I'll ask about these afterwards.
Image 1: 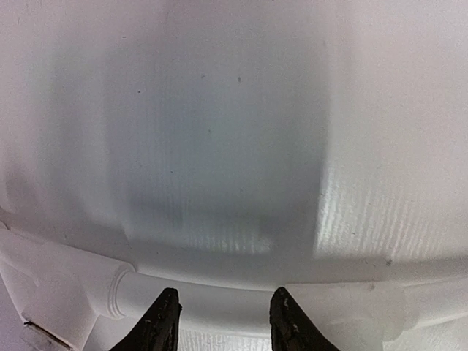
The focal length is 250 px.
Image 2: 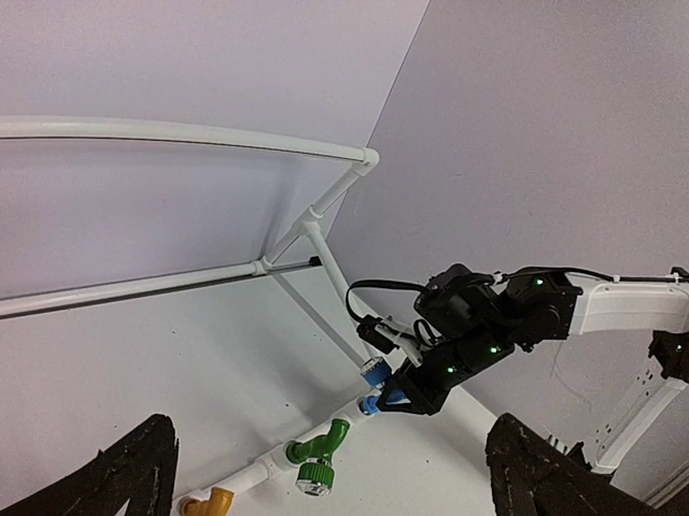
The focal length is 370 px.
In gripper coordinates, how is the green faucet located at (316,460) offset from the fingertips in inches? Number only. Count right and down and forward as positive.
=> (-0.8, 10.2, 6.0)
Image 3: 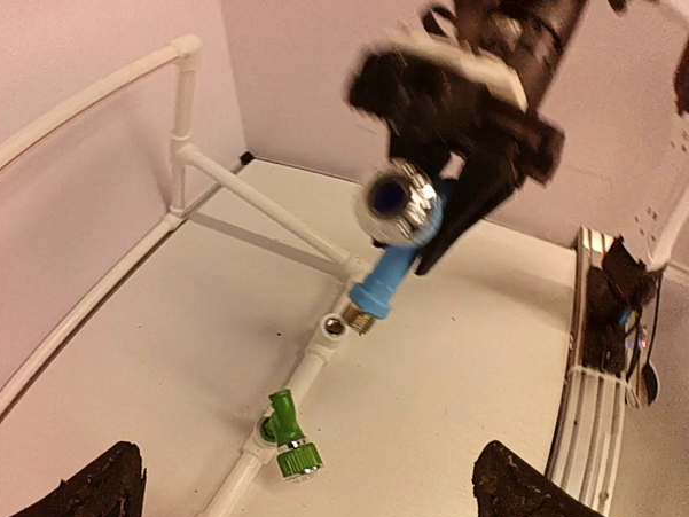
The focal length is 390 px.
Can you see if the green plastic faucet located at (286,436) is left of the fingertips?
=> yes
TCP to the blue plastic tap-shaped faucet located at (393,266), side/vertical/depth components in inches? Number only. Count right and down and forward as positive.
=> (1.6, -0.1, 4.6)
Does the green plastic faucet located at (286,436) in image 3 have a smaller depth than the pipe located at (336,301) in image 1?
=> no
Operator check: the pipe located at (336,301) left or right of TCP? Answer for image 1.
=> right
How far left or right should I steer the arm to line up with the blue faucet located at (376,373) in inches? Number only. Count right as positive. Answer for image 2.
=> 2.1
